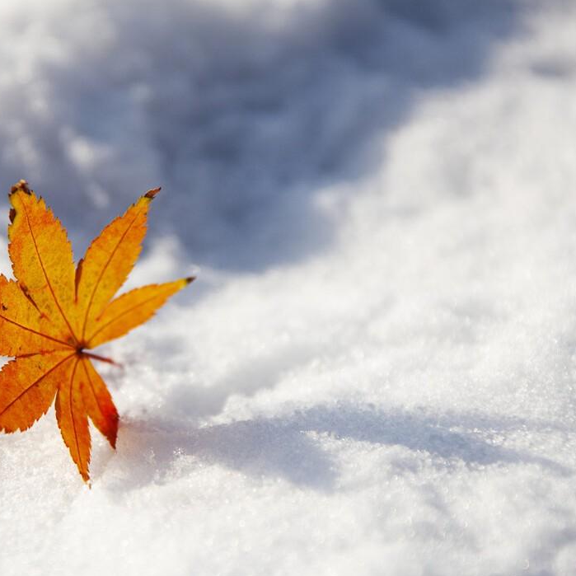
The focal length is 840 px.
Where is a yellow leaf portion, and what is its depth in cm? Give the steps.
Pixel: (53, 318)
Edge pixels: (53, 214), (80, 475)
Apparent size = √((80 − 53)² + (475 − 214)²) = 262 px
Physical size ≈ 5.8 cm
Distance from the camera = focal length × physical size ÷ apparent size = 840 × 5.8 ÷ 262 = 18.6 cm
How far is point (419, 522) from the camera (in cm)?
16.9
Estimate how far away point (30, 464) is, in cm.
19.3
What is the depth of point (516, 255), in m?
0.25
